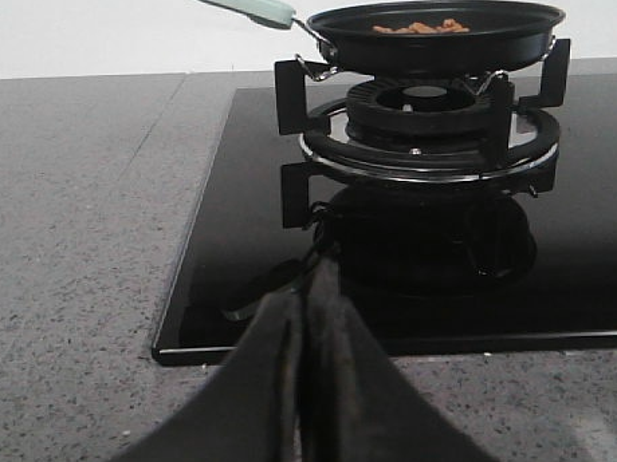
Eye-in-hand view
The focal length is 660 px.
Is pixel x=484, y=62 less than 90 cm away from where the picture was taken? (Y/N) Y
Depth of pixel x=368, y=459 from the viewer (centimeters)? 6.8
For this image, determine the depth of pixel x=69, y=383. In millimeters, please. 245
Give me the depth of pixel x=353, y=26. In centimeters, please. 48.2
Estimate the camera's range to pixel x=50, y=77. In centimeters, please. 70.7
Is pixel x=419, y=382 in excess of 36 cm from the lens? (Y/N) N
